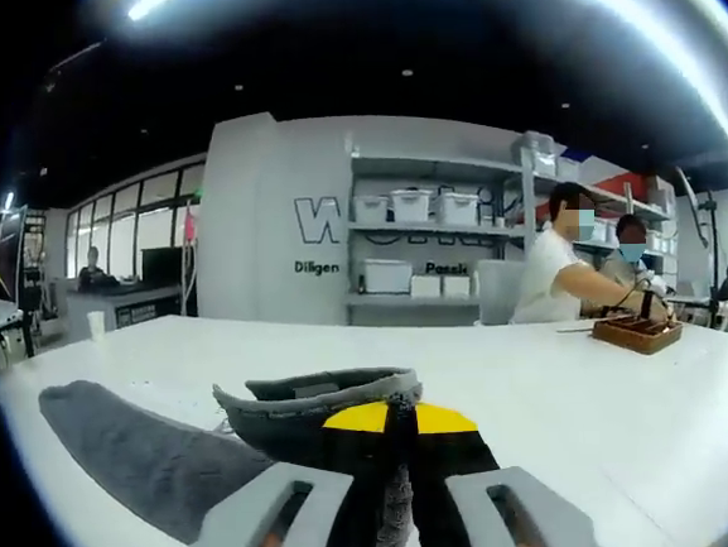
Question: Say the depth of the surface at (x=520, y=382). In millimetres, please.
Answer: 425 mm.

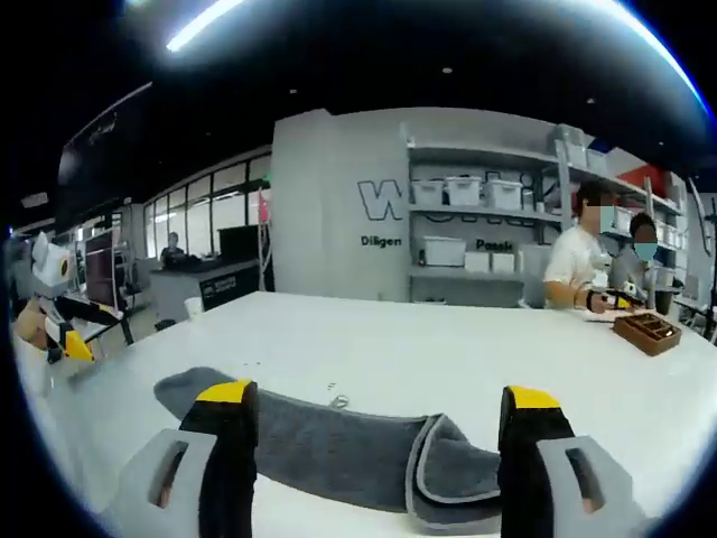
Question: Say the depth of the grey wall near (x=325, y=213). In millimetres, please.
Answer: 2632 mm.

